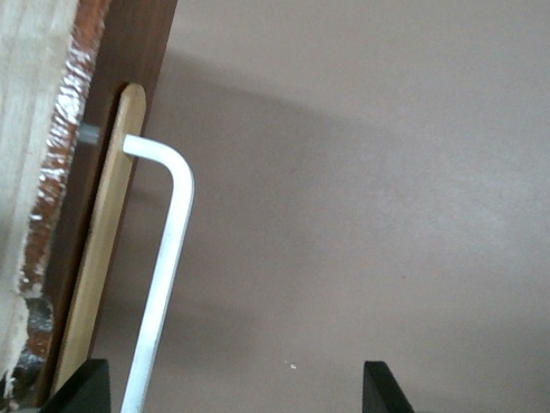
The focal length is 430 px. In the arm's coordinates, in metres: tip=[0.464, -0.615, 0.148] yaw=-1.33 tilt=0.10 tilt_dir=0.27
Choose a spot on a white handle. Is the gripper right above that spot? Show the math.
White handle: pixel (156, 282)
Going straight down, the gripper lands at: (251, 305)
Offset right in the picture ≈ -0.025 m
Offset up in the picture ≈ 0.041 m
Picture right, in the arm's axes = (cos(yaw), sin(yaw)) = (cos(-1.33), sin(-1.33)) = (0.238, -0.971)
Picture up, in the arm's axes = (-sin(yaw), cos(yaw)) = (0.971, 0.238)
Move = offset right · picture right + offset up · picture up = -0.025 · (0.238, -0.971) + 0.041 · (0.971, 0.238) = (0.034, 0.034) m
New position = tip + move = (0.464, -0.615) + (0.034, 0.034) = (0.498, -0.581) m
Distance to move = √(0.034² + 0.034²) = 0.048 m
Lined up (within 0.02 m)? 0.048 ≥ 0.02, so no
